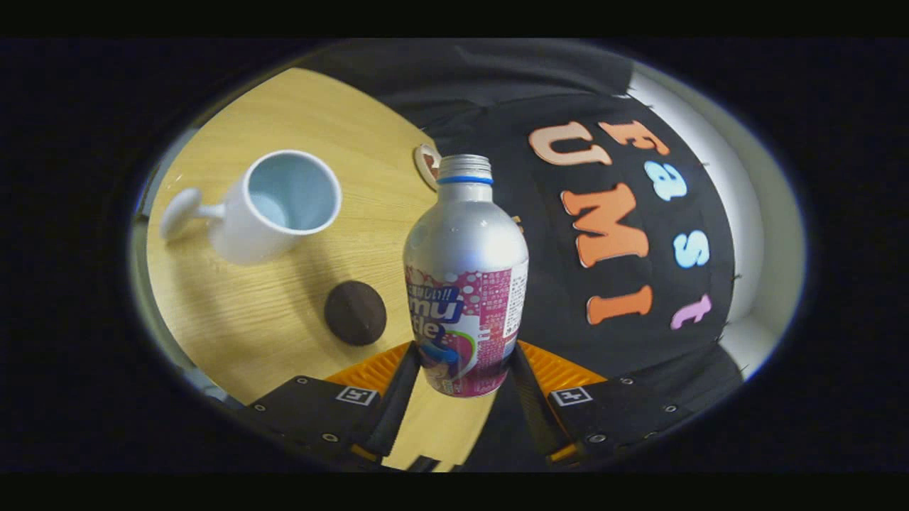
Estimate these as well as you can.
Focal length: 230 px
gripper aperture needed for the bottle at (x=465, y=284) in centimeters? 6.1 cm.
Determine whether the bottle at (x=465, y=284) or the dark round coaster at (x=355, y=312) is closer to the camera. The bottle.
